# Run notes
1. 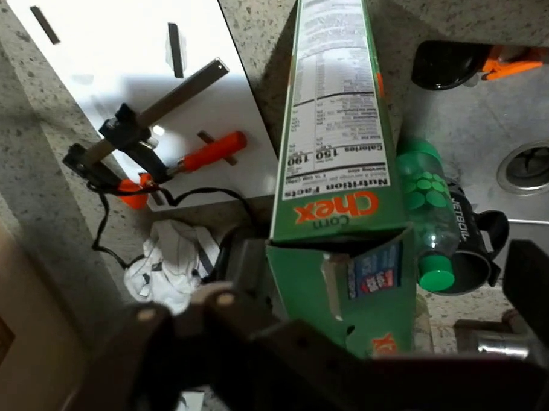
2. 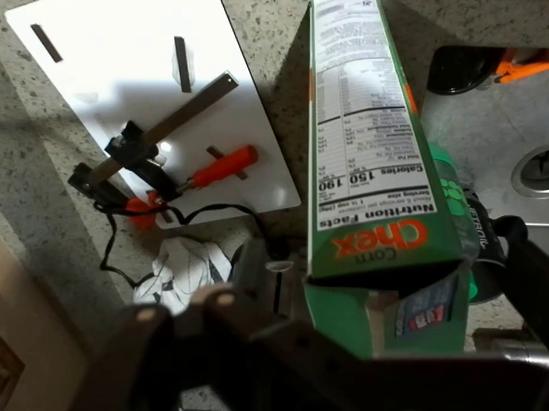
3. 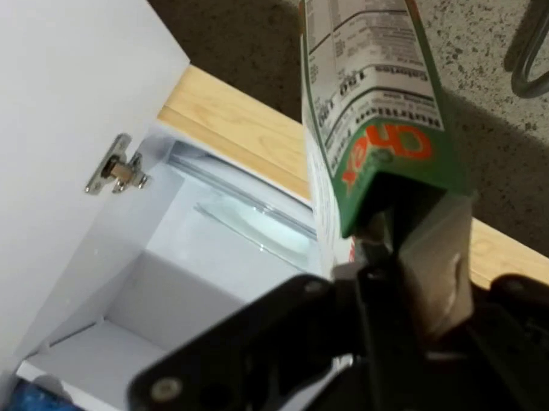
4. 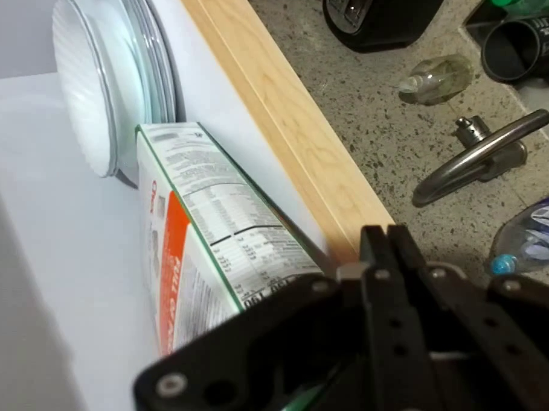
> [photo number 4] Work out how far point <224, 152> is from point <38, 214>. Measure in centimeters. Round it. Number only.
28
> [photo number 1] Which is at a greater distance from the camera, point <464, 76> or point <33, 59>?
point <464, 76>
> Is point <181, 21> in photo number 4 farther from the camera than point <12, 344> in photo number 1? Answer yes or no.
No
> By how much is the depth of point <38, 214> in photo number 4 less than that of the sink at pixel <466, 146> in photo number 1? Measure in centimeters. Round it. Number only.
15
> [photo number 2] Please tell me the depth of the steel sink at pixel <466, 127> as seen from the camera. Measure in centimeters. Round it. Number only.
64
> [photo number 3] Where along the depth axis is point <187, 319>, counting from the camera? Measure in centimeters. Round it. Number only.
72
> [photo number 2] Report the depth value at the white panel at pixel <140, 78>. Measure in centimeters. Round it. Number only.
45
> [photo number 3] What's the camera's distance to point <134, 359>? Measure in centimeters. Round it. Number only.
63
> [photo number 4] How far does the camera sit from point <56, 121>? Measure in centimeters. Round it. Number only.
59
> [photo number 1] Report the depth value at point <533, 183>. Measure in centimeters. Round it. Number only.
72
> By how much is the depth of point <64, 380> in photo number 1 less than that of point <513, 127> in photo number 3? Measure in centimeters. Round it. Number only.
10
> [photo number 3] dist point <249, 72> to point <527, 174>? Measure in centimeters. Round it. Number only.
51
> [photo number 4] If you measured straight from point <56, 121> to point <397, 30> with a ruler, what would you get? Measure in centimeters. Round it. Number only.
66
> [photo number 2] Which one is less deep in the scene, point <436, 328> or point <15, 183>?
point <436, 328>
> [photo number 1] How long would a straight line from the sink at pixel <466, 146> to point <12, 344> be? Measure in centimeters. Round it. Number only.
67
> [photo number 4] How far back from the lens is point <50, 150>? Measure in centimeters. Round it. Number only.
57
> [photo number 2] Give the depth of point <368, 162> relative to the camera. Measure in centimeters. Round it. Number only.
21
